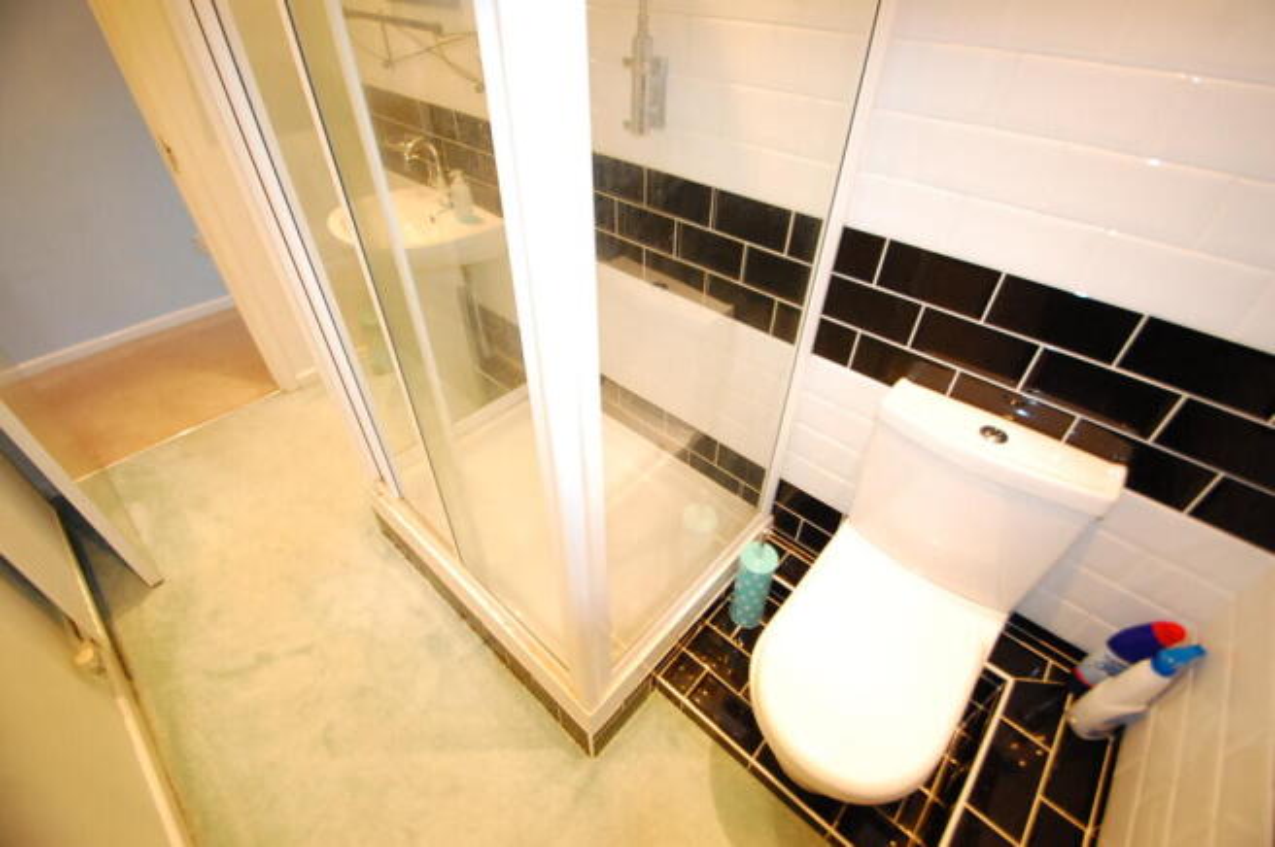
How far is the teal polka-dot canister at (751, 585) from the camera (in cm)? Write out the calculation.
Endpoints: (763, 541), (743, 629)
True size ≈ 23.3 cm
Apparent size = √((763 - 743)² + (629 - 541)²) = 90 px
Focal length ≈ 530 px
Distance from the camera = focal length · true size / apparent size = 530 · 23.3 / 90 = 137.2 cm
